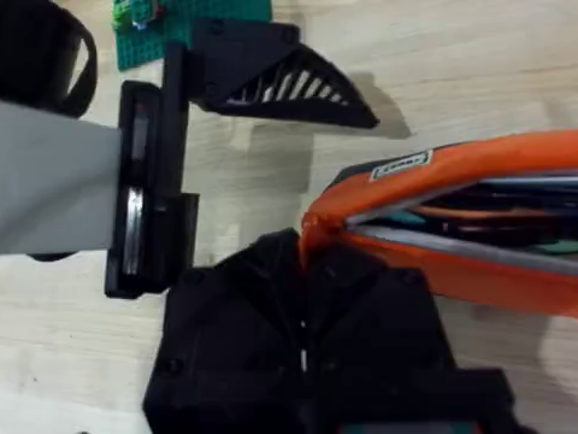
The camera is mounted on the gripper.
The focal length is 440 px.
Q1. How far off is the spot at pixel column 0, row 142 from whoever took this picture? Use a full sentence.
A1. The spot at pixel column 0, row 142 lies at roughly 5.9 inches from the camera.

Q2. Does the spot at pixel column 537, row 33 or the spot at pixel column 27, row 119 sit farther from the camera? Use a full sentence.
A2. As for the spot at pixel column 537, row 33 and the spot at pixel column 27, row 119, the farther away is the spot at pixel column 537, row 33.

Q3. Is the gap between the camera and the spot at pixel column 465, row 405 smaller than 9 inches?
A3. yes

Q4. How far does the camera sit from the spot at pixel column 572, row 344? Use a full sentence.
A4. The spot at pixel column 572, row 344 sits 10.0 inches from the camera.

